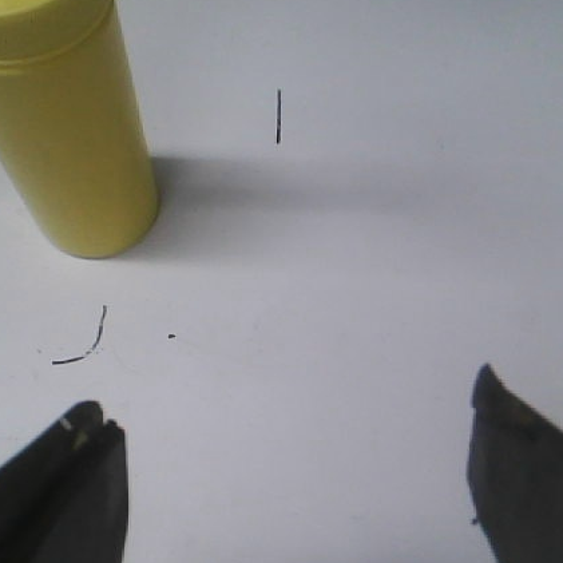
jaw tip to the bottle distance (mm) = 160
